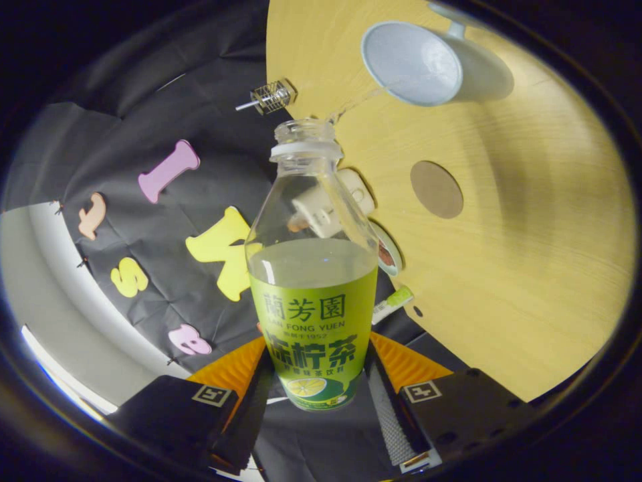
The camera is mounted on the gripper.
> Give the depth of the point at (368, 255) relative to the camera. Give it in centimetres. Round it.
9 cm
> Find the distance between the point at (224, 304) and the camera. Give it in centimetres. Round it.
81 cm
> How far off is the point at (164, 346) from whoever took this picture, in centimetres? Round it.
83 cm
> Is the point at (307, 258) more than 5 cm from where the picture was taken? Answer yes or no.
yes
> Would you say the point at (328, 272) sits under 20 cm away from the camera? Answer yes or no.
yes
